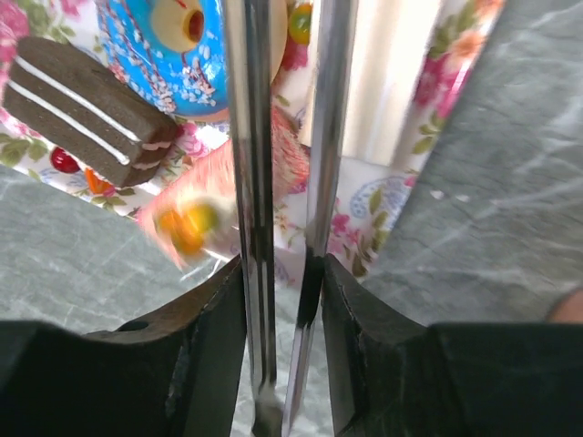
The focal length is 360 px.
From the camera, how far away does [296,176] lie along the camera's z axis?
134 millimetres

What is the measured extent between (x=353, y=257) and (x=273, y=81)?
0.274 ft

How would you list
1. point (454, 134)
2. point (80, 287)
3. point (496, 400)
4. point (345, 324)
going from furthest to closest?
point (80, 287)
point (454, 134)
point (345, 324)
point (496, 400)

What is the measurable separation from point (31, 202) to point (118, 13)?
13.5 cm

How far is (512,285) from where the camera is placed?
0.16 meters

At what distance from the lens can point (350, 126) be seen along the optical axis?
0.12 m

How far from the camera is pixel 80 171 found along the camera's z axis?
177mm

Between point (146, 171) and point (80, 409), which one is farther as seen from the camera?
point (146, 171)

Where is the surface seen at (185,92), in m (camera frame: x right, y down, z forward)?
(-0.040, -0.044, 0.126)

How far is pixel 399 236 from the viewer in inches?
6.44

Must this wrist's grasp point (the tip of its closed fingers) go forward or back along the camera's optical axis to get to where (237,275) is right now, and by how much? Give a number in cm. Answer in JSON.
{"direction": "back", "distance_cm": 3.1}

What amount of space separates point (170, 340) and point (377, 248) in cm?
10.3

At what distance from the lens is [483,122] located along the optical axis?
142 millimetres

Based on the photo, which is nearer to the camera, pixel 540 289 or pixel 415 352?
pixel 415 352

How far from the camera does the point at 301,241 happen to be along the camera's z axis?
17.1 cm

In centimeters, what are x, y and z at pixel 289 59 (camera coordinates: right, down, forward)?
(-0.4, -6.3, 14.4)

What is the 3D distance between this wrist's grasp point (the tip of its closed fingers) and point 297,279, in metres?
0.03

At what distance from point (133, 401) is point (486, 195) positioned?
14.7cm

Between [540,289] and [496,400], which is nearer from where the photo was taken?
[496,400]

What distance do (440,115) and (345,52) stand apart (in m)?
0.05

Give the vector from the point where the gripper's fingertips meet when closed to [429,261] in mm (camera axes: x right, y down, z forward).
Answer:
(66, 2, 15)

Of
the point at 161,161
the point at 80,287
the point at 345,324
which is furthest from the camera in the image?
the point at 80,287

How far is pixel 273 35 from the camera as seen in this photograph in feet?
0.41

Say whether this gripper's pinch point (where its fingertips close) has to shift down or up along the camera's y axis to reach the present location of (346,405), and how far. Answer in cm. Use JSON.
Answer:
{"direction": "down", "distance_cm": 1.8}

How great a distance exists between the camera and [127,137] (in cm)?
14.6

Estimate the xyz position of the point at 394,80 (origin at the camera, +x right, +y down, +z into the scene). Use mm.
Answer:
(31, -44, 115)

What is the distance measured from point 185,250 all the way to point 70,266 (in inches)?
4.77
